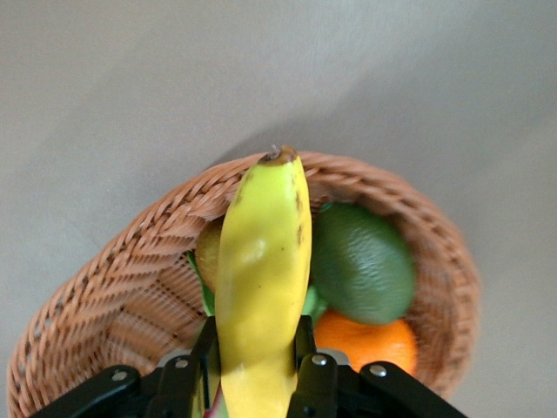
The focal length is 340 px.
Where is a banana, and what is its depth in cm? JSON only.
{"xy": [265, 235], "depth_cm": 12.1}
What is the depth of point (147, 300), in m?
0.273
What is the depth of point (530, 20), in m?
0.229
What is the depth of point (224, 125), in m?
0.245
